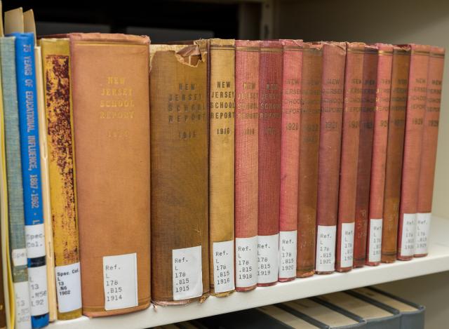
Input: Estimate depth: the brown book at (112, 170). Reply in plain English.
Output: I'd say 638 mm.
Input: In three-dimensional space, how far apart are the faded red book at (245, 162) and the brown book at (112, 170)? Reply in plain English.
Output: About 128 mm, straight-line.
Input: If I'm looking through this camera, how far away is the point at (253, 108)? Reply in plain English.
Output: 695 mm, roughly.
